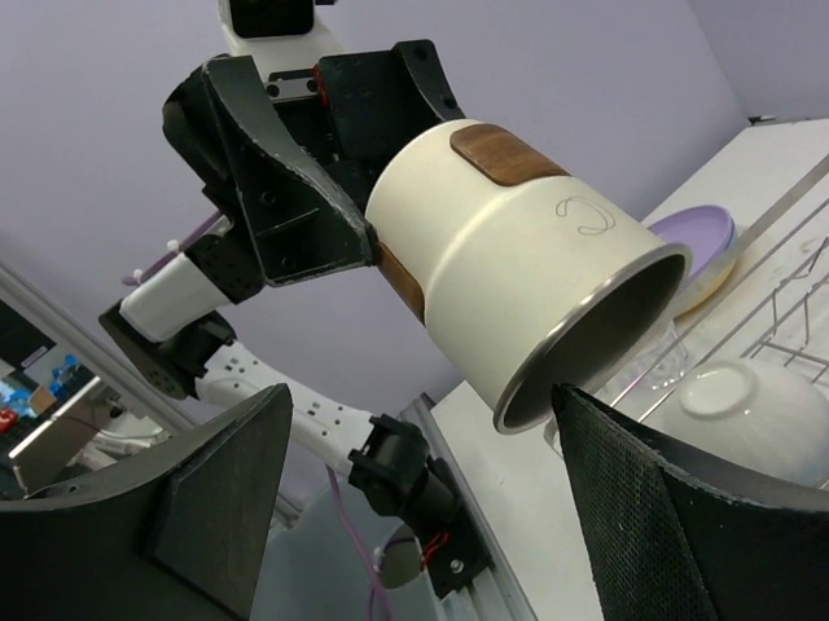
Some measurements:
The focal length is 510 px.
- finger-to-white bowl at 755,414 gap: 30.9 cm
